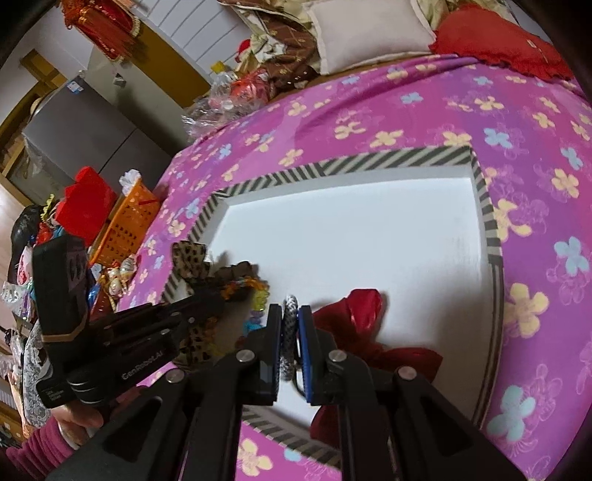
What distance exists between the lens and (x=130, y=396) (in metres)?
0.124

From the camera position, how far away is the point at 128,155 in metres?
1.079

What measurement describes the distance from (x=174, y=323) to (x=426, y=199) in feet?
0.727

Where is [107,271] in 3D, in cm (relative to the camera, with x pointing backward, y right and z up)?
(-50.1, -51.2, -5.2)

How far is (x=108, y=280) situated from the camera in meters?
0.490

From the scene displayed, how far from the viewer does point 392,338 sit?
0.426ft

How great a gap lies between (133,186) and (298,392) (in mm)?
680

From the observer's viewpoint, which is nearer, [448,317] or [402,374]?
[402,374]

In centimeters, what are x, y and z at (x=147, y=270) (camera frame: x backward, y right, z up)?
(-44.5, -31.3, -3.8)

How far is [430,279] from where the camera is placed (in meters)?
0.132

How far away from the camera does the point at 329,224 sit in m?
0.208

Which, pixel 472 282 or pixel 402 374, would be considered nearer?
pixel 402 374

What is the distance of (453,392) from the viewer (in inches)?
3.46

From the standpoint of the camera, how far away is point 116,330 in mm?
146

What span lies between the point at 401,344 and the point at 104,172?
1.516m

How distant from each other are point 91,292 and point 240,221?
52.8cm

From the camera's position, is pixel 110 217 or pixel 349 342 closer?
pixel 349 342
